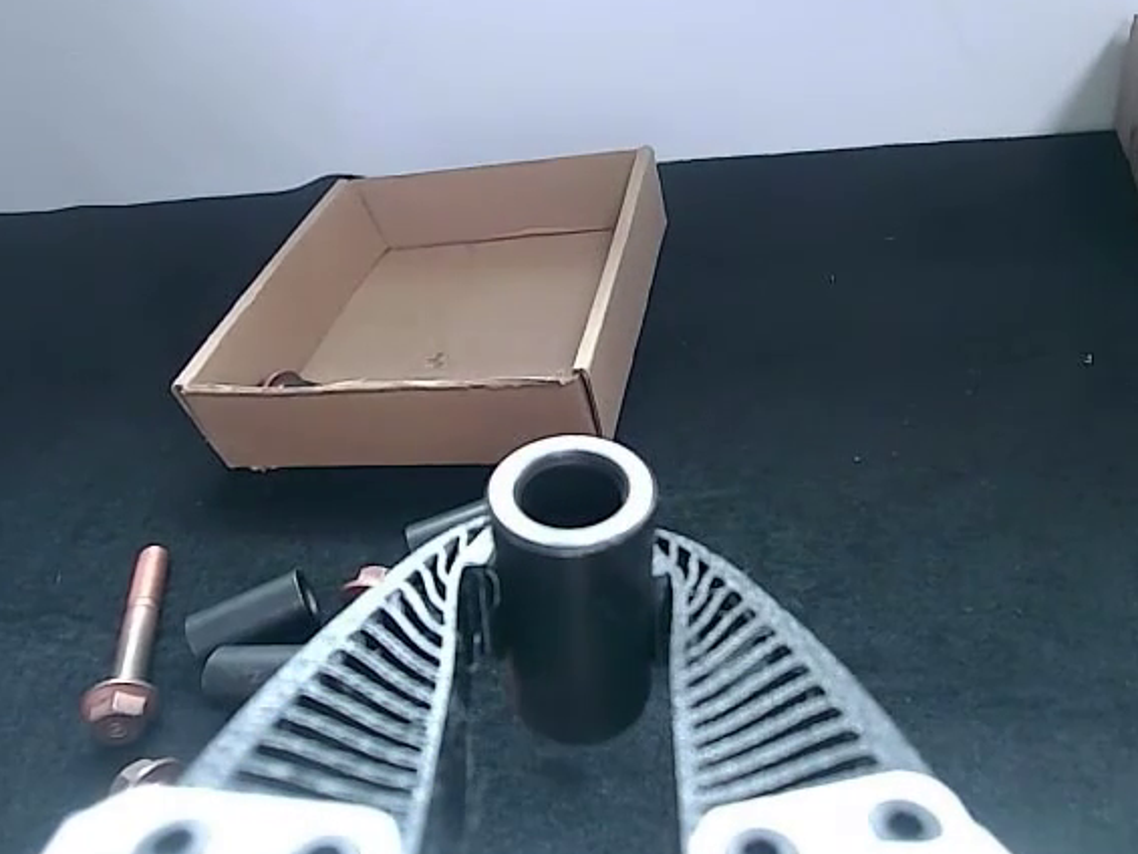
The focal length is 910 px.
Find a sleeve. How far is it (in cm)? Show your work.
Position in the image: (571, 629)
Endpoints: (498, 591), (657, 588)
Size in the image = √((657 − 498)² + (591 − 588)²) = 159 px
Actual size ≈ 2.0 cm
Distance from the camera = focal length × actual size ÷ size in the image = 910 × 2.0 ÷ 159 = 11.4 cm
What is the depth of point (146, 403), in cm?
37.8
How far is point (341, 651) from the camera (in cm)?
9.8
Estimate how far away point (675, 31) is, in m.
0.424
